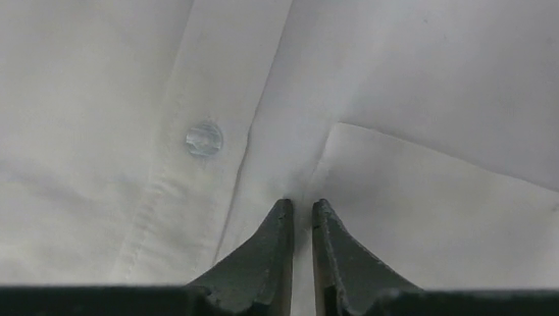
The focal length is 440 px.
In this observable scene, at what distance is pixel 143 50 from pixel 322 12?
58mm

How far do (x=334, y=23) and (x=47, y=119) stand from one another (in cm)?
9.7

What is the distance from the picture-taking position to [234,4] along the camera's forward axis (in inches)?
5.52

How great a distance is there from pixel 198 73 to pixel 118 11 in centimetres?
3.2

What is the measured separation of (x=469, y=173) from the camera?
140mm

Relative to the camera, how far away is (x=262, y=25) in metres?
0.14

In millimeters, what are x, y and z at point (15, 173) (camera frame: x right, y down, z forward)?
(-85, 5, 147)

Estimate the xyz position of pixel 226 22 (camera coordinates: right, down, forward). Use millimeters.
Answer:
(-16, -43, 140)

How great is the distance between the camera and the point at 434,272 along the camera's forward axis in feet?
0.47

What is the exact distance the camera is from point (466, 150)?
0.459 ft

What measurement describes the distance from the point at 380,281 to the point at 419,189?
69 millimetres

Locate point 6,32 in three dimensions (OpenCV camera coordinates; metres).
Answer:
(-0.087, -0.040, 0.145)

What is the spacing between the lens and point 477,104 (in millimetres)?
140

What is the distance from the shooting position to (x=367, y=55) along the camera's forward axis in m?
0.14

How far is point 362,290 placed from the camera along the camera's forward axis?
0.245 feet

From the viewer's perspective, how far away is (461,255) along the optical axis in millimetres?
142

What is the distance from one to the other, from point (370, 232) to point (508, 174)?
0.05 meters

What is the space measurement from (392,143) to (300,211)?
0.04 metres
